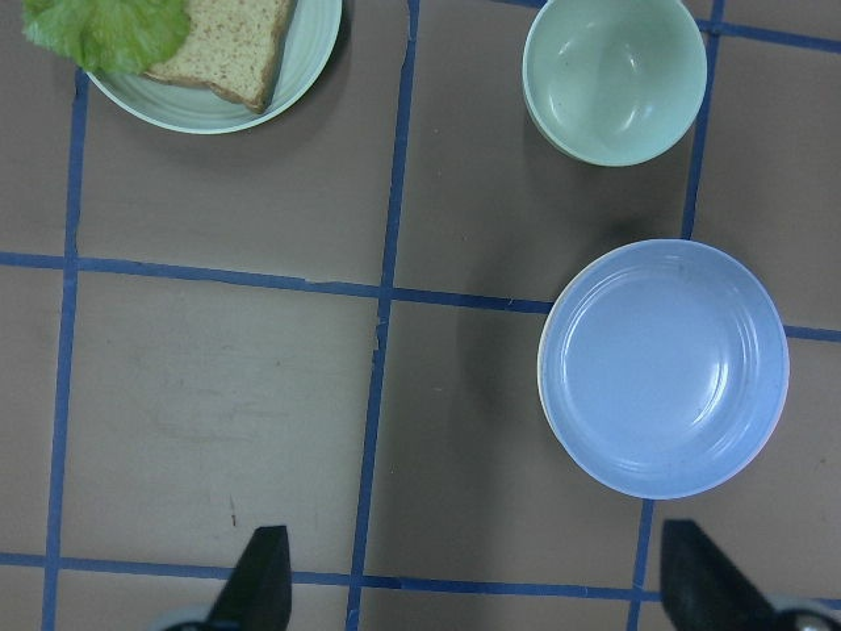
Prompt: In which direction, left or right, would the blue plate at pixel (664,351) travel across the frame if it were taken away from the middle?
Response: right

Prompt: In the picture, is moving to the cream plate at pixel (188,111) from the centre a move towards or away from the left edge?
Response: towards

